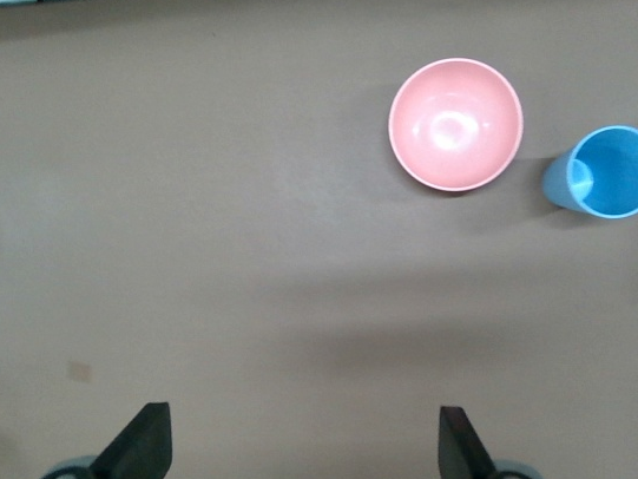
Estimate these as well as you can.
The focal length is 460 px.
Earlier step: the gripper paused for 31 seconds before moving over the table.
Estimate depth: pixel (528, 267). No need to be exact. -> 51 cm.
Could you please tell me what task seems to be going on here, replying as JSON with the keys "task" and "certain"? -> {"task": "possibly picking up or moving tableware, with nothing held yet", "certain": false}
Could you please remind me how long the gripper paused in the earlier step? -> The gripper paused for 31 seconds.
Could you estimate how far the pink bowl seen at (455, 123) is from the camera? No need to be exact. -> 50 cm.
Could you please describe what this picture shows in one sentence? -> A pink bowl and a blue cup rest on a plain grey surface, with the two dark fingers of an open gripper visible at the bottom edge.
How far off is pixel (328, 215) from whoever took this picture? No need to be exact. -> 54 cm.
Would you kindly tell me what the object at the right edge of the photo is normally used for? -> It is normally used for holding drinks.
Please tell me the depth of the blue cup seen at (610, 172) as seen from the camera. No need to be exact. -> 46 cm.
